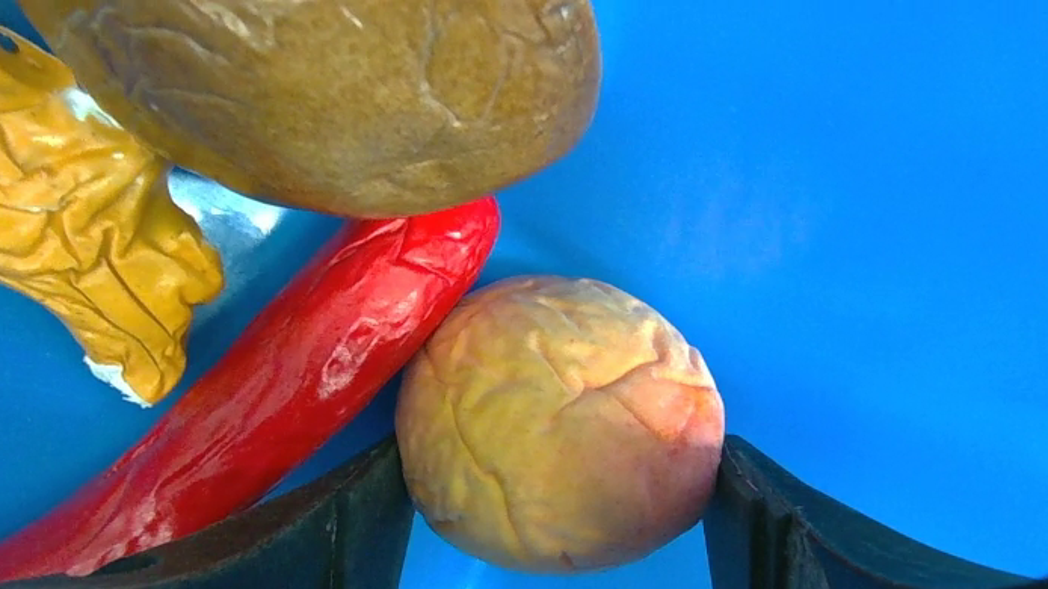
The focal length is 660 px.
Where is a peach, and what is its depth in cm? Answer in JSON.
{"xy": [560, 411], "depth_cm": 11.3}
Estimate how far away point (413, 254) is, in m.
0.109
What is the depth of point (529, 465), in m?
0.113
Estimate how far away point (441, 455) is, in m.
0.117
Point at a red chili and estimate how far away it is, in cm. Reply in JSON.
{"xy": [352, 317], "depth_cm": 10.8}
